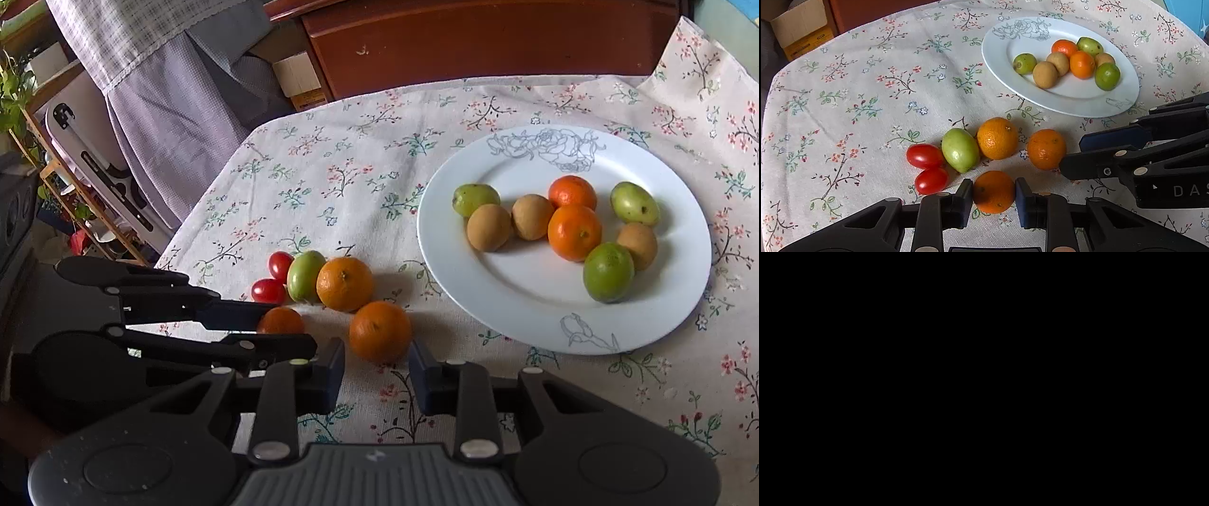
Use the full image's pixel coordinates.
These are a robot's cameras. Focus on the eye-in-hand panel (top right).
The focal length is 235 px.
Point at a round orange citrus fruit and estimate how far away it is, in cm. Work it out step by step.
Position in the image: (994, 192)
Endpoints: (994, 170), (994, 214)
Span in the image = 214 - 170 = 44 px
Physical span ≈ 2.9 cm
Distance = focal length × physical span / span in the image = 235 × 2.9 / 44 = 15.5 cm
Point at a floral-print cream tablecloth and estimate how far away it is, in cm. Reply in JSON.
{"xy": [870, 68], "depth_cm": 25.7}
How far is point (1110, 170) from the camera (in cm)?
12.8
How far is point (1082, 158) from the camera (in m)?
0.144
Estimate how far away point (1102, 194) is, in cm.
17.9
